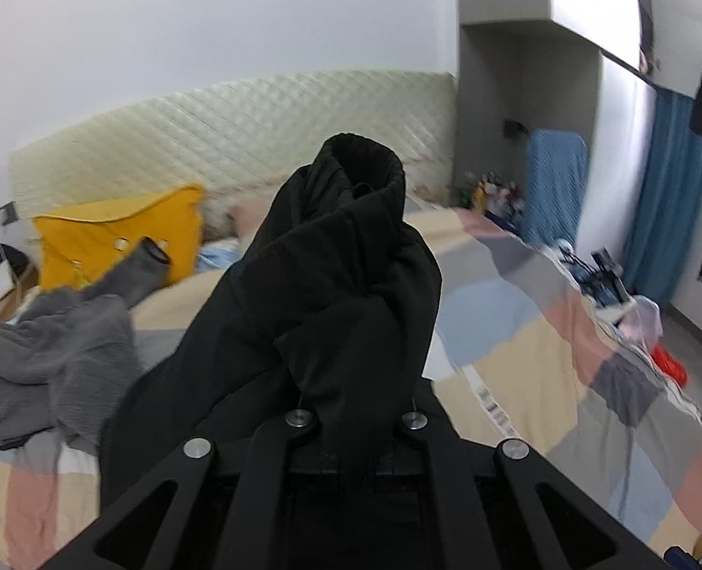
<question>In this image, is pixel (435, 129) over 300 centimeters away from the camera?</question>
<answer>nope</answer>
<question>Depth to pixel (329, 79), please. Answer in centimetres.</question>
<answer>roughly 91.7 centimeters</answer>
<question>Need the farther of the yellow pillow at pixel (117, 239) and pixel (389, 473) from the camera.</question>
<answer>the yellow pillow at pixel (117, 239)</answer>
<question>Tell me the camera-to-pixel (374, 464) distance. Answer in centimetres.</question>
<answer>roughly 6.8 centimeters</answer>
